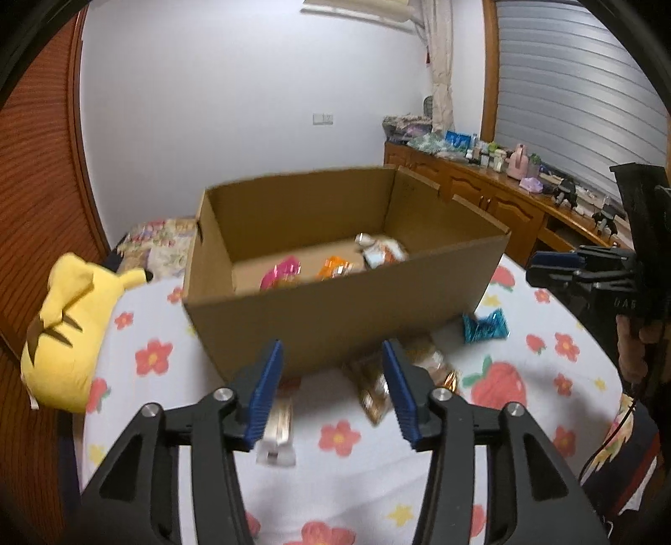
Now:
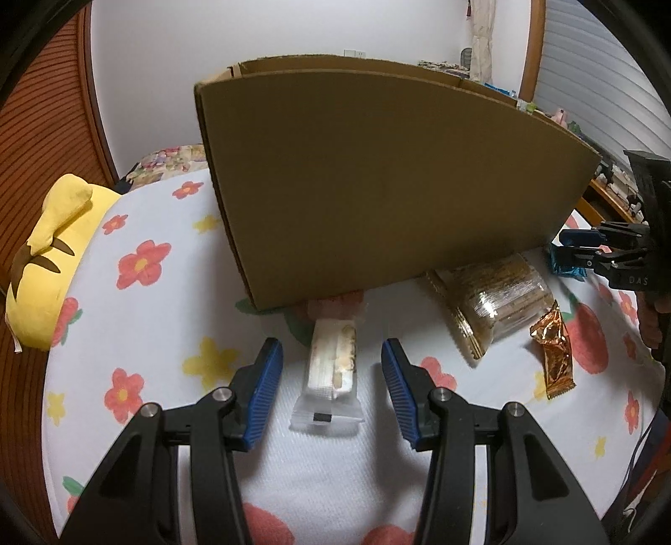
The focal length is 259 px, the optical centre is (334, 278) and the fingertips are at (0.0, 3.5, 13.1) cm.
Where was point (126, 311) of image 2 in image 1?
[146, 393]
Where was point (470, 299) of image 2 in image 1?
[374, 380]
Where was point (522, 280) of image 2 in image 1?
[420, 360]
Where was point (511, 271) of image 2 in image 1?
[412, 354]
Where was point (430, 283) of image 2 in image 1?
[349, 369]
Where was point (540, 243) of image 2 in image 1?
[460, 315]
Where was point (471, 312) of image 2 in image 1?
[373, 389]
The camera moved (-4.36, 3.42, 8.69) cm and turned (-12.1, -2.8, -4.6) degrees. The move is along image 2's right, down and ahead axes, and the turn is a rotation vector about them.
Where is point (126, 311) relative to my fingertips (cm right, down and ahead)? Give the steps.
Same point in image 1: (146, 393)
Lens distortion: too large to triangulate
Depth by eye ≈ 13.7 cm
Right of the camera ≈ -14.6 cm
Down from the camera ≈ 2.3 cm
Offset = (right, down, depth) - fingertips = (-14.6, 2.3, 13.7) - (0.0, 3.5, 13.1) = (-14.6, -1.2, 0.6) cm
Between the fingers? no
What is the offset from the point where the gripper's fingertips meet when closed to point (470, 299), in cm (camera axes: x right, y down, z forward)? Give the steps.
Same point in image 1: (374, 380)
Lens distortion: too large to triangulate
Depth by eye ≈ 13.7 cm
Right of the camera ≈ 8.0 cm
Down from the camera ≈ 1.2 cm
Offset = (right, down, depth) - fingertips = (8.0, 1.2, 13.7) - (0.0, 3.5, 13.1) = (8.0, -2.3, 0.6) cm
Between the fingers? no
